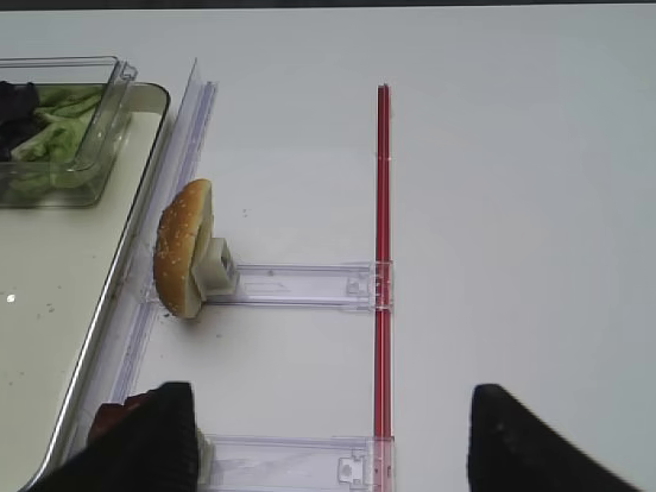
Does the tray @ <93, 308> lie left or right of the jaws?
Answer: left
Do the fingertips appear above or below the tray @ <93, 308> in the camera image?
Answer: below
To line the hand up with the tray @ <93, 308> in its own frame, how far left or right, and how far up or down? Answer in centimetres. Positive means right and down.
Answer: (-16.5, 10.2)
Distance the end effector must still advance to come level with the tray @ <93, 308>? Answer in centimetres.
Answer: 26.8
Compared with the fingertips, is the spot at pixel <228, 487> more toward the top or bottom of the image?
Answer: bottom
